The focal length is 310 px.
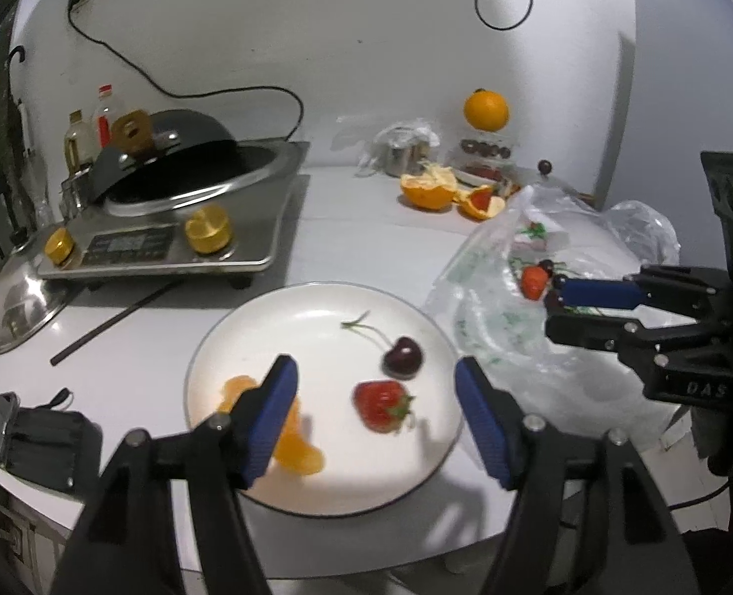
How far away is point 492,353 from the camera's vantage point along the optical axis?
244 mm

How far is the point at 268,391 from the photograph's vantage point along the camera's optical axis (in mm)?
94

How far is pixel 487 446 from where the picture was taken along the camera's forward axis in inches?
3.11

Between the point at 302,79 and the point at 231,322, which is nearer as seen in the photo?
the point at 231,322

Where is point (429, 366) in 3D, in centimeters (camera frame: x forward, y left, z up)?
(21.3, -4.5, -5.0)

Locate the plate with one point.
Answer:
(256, 323)

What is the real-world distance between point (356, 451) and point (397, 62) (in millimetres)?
701

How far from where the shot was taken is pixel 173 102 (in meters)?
0.47

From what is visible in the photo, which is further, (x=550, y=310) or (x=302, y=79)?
(x=302, y=79)

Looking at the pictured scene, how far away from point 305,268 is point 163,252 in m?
0.16

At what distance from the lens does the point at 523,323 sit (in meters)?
0.28

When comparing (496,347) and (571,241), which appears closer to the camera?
(496,347)

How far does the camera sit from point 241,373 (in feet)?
0.68

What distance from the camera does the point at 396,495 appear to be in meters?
0.13

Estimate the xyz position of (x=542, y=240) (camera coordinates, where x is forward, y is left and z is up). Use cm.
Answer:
(30.7, -20.3, 6.5)

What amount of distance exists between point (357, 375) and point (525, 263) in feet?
0.89

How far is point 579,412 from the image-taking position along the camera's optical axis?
0.19m

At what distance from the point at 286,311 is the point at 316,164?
1.681 ft
